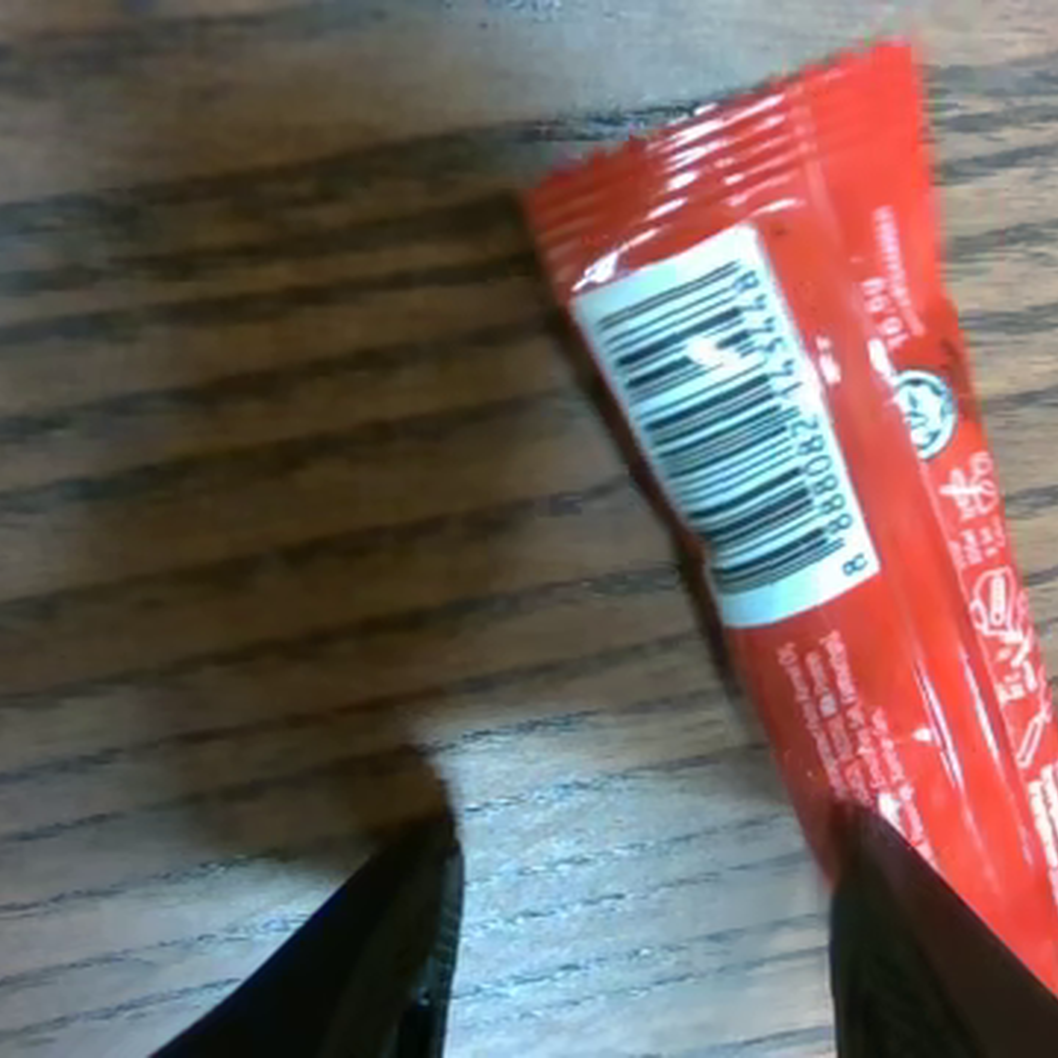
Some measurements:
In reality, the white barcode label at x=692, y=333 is 1.6cm wide.
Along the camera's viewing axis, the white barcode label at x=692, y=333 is 8.0cm out.
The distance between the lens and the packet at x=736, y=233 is 7.8cm.
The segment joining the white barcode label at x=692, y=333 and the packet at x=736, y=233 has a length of 0.9cm.
